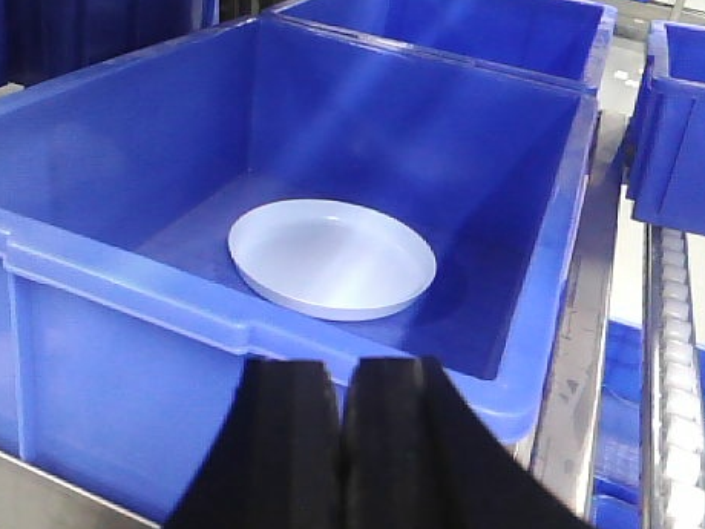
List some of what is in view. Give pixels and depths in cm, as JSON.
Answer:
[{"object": "large blue bin", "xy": [138, 322], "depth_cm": 35.0}, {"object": "plate", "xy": [331, 256], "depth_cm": 66.3}]

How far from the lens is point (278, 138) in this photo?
0.79 metres

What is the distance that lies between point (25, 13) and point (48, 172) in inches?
16.09

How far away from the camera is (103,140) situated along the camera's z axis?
55.4 cm

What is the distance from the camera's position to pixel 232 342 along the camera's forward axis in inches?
12.30

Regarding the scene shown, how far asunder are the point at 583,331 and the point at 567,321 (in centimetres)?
1.5

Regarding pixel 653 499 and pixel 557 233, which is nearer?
pixel 557 233

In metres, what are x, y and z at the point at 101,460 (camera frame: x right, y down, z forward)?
(-0.134, 0.104, 0.415)

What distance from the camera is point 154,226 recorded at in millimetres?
658

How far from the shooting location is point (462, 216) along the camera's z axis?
74.5 cm

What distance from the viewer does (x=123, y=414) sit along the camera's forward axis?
39.0 centimetres

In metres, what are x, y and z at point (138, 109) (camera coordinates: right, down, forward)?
(-0.169, -0.122, 0.588)

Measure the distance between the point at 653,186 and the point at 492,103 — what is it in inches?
10.92

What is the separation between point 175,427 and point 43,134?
0.23 metres

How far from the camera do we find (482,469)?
87 mm

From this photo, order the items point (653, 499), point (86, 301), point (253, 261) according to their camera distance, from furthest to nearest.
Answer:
point (253, 261) → point (653, 499) → point (86, 301)

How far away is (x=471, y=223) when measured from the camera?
743 mm

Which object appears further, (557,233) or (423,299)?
(423,299)
